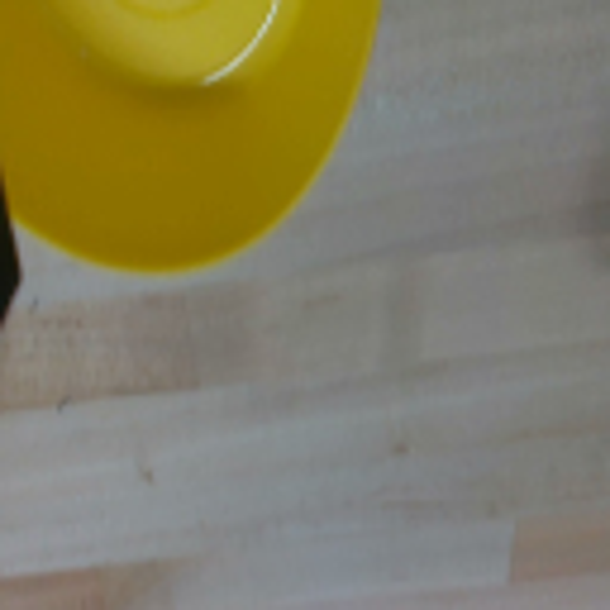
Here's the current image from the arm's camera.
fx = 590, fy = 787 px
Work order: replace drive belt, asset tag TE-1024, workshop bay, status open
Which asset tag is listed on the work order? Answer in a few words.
TE-1024
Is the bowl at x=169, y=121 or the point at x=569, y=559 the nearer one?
bowl at x=169, y=121
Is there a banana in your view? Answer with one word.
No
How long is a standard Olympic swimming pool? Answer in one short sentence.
An Olympic swimming pool is 50 metres long.
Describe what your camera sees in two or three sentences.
A shiny yellow round dish, partly cut off, sits at the top left on a pale wooden surface made of joined strips. A dark shape pokes in at the left edge, and the rest of the surface is mostly empty. The picture is somewhat blurry.
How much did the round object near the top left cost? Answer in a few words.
Can't tell from the photo.
